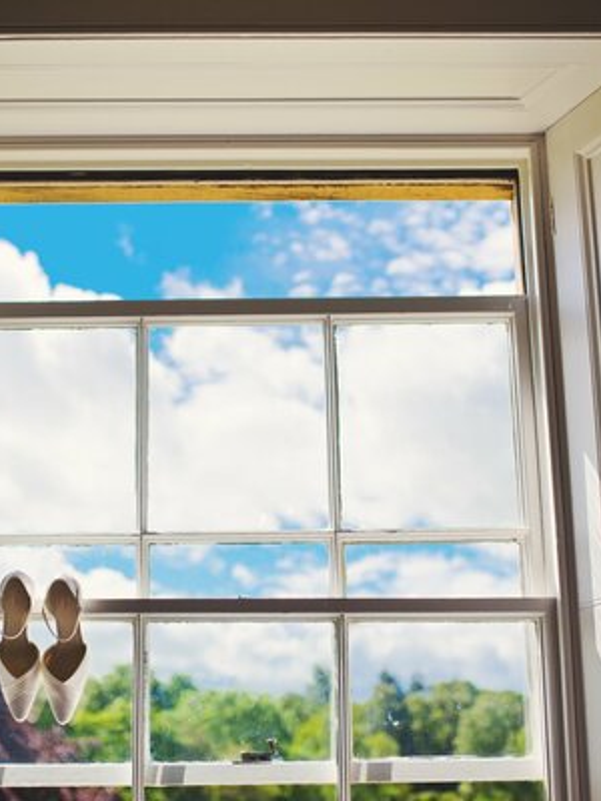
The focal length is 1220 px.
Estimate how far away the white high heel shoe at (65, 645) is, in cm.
302.7
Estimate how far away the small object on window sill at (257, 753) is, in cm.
304.3
